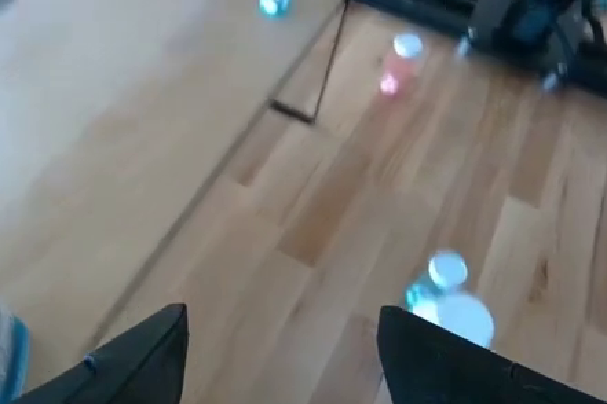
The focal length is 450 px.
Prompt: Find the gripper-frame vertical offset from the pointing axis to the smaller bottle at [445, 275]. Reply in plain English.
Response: Move the gripper 7.3 cm down.

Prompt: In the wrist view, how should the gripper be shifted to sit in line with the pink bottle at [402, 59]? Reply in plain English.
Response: Just 14.4 cm right and 8.4 cm up.

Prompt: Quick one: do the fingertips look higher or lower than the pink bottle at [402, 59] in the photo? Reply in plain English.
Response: The fingertips are lower in the photo.

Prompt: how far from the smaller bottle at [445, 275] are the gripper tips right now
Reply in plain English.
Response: The gap is 25.1 cm.

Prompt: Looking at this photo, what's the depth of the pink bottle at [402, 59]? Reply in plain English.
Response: That's 45.5 cm.

